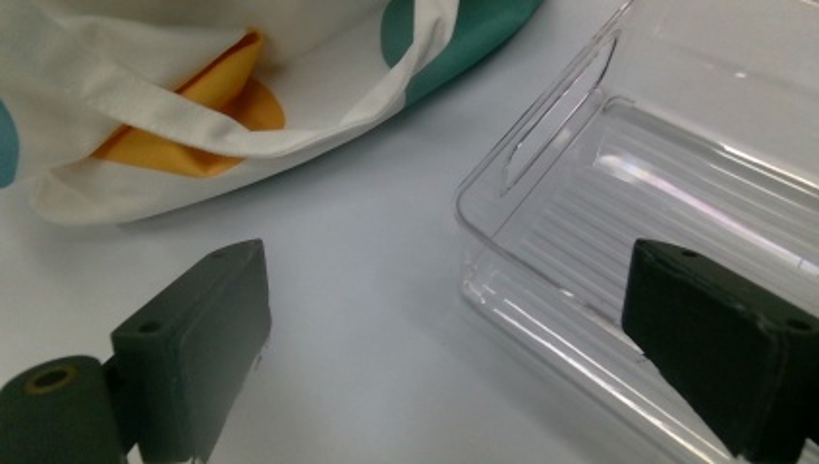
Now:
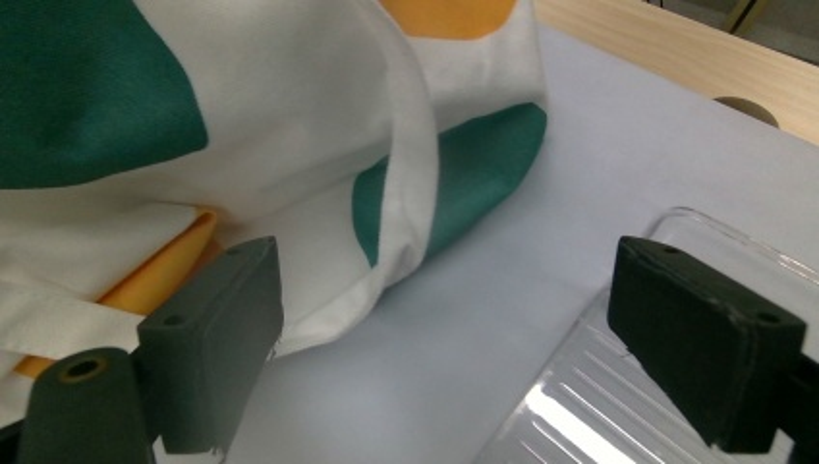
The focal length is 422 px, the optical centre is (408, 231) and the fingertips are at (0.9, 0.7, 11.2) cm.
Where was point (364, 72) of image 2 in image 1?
out of view
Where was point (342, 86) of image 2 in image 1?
out of view
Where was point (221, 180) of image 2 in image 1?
[266, 3]
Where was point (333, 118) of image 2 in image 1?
out of view
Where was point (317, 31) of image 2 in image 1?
out of view
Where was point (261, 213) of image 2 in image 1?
[300, 48]
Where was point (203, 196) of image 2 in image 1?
[252, 16]
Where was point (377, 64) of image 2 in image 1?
out of view
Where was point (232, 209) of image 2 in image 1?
[275, 38]
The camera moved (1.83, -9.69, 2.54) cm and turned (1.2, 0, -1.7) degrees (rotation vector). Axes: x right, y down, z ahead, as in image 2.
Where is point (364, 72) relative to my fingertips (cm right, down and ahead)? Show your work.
Match in image 1: out of view, so can't triangulate
Estimated depth: about 15.8 cm
Right of the camera = (x - centre x) * depth / focal length = (364 - 408) * 15.8 / 422 = -1.6 cm
Down from the camera = (y - centre y) * depth / focal length = (72 - 231) * 15.8 / 422 = -6.0 cm
From the fingertips = (right, down, depth) - fingertips = (-1.6, -6.0, 15.8) - (0.9, 0.7, 11.2) = (-2.5, -6.7, 4.6) cm
Between the fingers? no
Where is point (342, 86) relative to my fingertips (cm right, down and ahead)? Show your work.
Match in image 1: out of view, so can't triangulate
Estimated depth: about 16.0 cm
Right of the camera = (x - centre x) * depth / focal length = (342 - 408) * 16.0 / 422 = -2.5 cm
Down from the camera = (y - centre y) * depth / focal length = (86 - 231) * 16.0 / 422 = -5.5 cm
From the fingertips = (right, down, depth) - fingertips = (-2.5, -5.5, 16.0) - (0.9, 0.7, 11.2) = (-3.4, -6.2, 4.8) cm
Between the fingers? no
